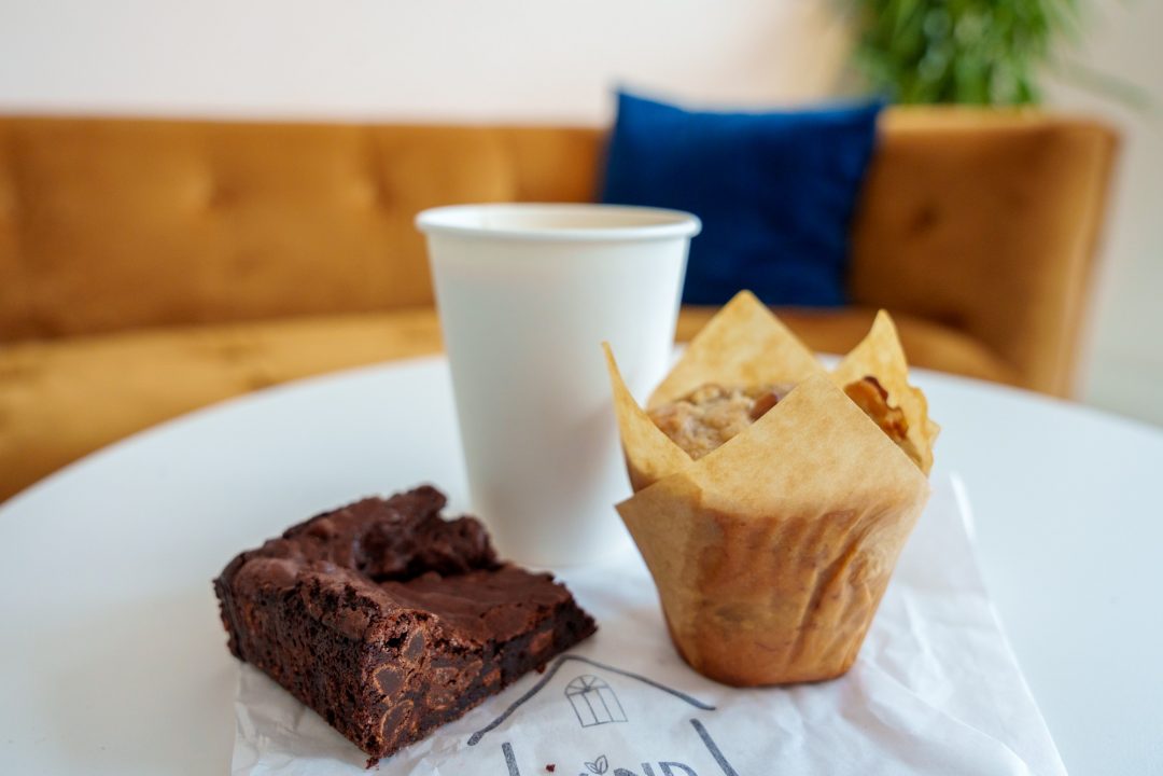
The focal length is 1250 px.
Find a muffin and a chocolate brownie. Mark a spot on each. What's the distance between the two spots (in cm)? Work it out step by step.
Muffin: at (773, 495), depth ≈ 29.8 cm
Chocolate brownie: at (392, 615), depth ≈ 29.4 cm
Difference in the image plane ≈ 9.4 cm
Depth difference = 29.8 − 29.4 = 0.4 cm
Straight-line distance = √(difference in the image plane² + depth difference²) = √(9.4² + 0.4²) = 9.4 cm
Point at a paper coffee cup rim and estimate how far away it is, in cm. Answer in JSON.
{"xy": [560, 221], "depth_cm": 41.5}
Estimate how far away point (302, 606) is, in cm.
30.3
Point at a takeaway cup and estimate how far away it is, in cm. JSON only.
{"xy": [552, 359], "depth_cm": 35.8}
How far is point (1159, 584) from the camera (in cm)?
36.3
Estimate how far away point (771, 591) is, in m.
0.313
